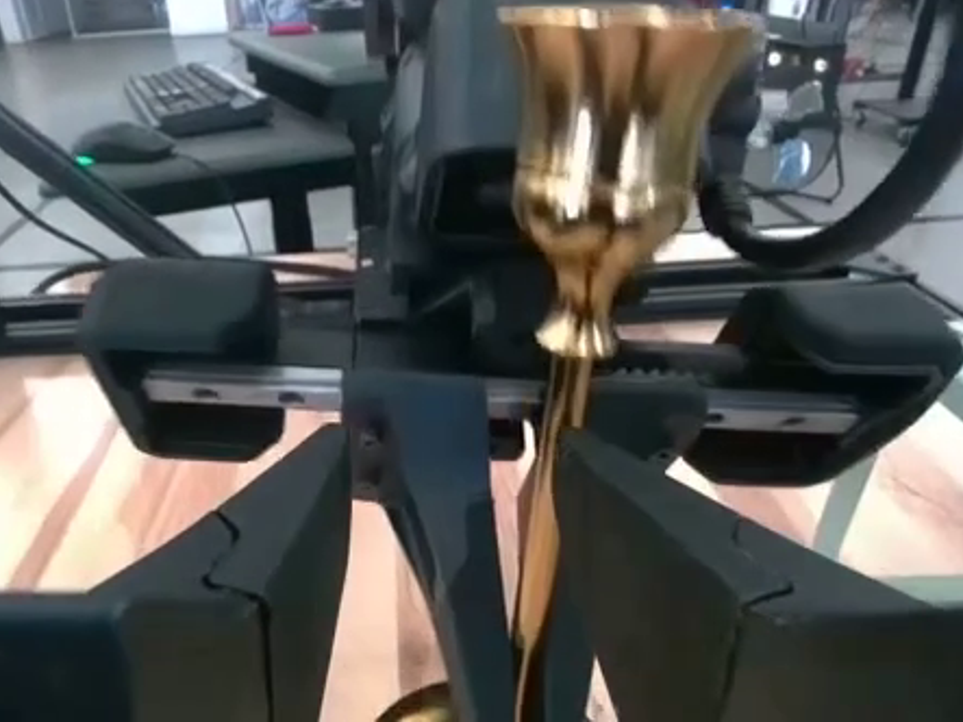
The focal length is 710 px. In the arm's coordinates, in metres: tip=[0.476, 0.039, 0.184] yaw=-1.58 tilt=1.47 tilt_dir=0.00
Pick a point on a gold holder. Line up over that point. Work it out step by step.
Gold holder: at (631, 66)
Spot straight below the gripper: (458, 577)
Error right in the image ≈ 0.021 m
Error up in the image ≈ -0.002 m
Image right, in the arm's axes = (cos(yaw), sin(yaw)) = (cos(-1.58), sin(-1.58)) = (-0.009, -1.000)
Image up, in the arm's axes = (-sin(yaw), cos(yaw)) = (1.000, -0.009)
Move = error right · image right + error up · image up = 0.021 · (-0.009, -1.000) + (-0.002) · (1.000, -0.009) = (-0.002, -0.021) m
Target = tip + move = (0.476, 0.039) + (-0.002, -0.021) = (0.474, 0.018) m
Distance to move = √((-0.002)² + (-0.021)²) = 0.021 m
Lined up already (within 0.02 m)? 0.021 ≥ 0.02, so no
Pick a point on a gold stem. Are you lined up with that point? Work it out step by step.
Gold stem: at (568, 386)
Spot straight below the gripper: (458, 577)
Error right in the image ≈ 0.018 m
Error up in the image ≈ 0.007 m
Image right, in the arm's axes = (cos(yaw), sin(yaw)) = (cos(-1.58), sin(-1.58)) = (-0.009, -1.000)
Image up, in the arm's axes = (-sin(yaw), cos(yaw)) = (1.000, -0.009)
Move = error right · image right + error up · image up = 0.018 · (-0.009, -1.000) + 0.007 · (1.000, -0.009) = (0.007, -0.018) m
Target = tip + move = (0.476, 0.039) + (0.007, -0.018) = (0.483, 0.021) m
Distance to move = √(0.007² + (-0.018)²) = 0.019 m
Lined up (within 0.02 m)? 0.019 < 0.02, so yes
